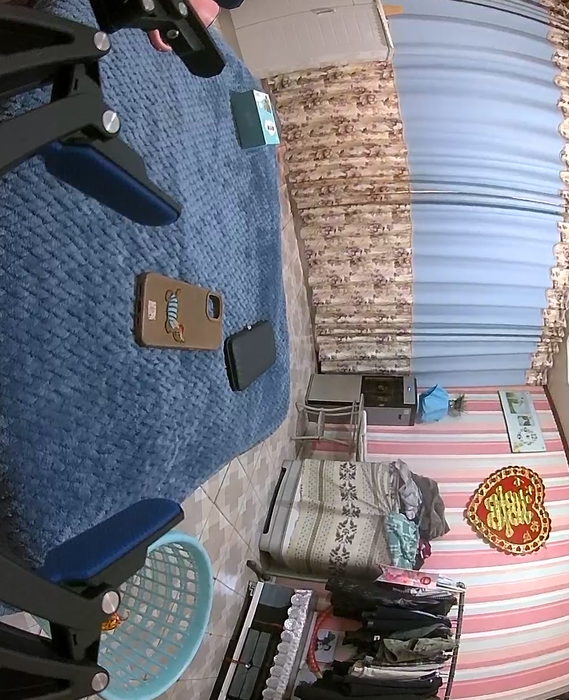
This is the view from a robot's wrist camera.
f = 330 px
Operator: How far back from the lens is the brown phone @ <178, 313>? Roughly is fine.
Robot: Approximately 35 centimetres.
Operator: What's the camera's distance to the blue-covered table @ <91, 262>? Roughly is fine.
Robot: Approximately 24 centimetres.
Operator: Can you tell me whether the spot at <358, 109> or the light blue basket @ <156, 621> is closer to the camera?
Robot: The light blue basket @ <156, 621>.
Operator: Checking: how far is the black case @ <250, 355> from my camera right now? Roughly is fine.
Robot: Approximately 52 centimetres.
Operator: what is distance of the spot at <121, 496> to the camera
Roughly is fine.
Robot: Approximately 26 centimetres.
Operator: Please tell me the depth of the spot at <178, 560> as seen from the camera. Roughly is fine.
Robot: Approximately 38 centimetres.
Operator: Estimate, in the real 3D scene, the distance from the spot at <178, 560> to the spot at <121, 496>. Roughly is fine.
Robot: Approximately 20 centimetres.
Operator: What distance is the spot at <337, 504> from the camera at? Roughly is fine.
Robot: Approximately 199 centimetres.
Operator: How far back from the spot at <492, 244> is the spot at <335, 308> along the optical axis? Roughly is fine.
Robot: Approximately 76 centimetres.
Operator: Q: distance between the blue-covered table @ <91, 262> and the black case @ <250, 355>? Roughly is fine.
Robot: Approximately 31 centimetres.
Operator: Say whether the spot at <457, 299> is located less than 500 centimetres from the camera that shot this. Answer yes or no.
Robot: Yes.
